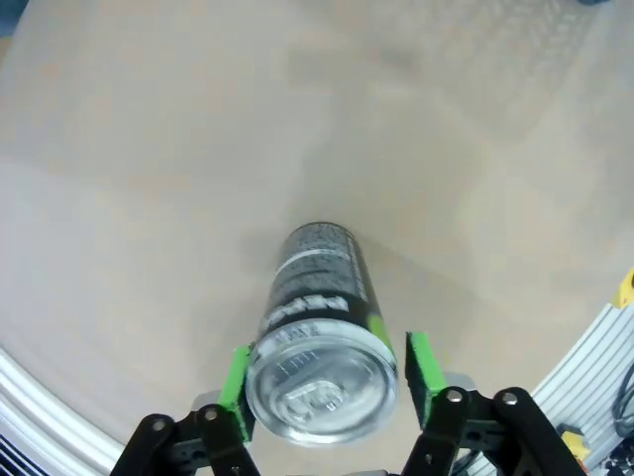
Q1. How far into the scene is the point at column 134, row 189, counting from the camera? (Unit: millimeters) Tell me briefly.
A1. The camera is separated from the point at column 134, row 189 by 235 millimetres.

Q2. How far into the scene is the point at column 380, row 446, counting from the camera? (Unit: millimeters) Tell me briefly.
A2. The camera is separated from the point at column 380, row 446 by 307 millimetres.

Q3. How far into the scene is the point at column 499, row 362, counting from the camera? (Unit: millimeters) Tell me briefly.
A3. The camera is separated from the point at column 499, row 362 by 272 millimetres.

